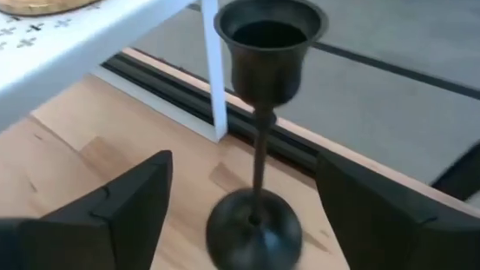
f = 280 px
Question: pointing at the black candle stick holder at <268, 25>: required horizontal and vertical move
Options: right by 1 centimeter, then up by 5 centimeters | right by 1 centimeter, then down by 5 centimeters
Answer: right by 1 centimeter, then up by 5 centimeters

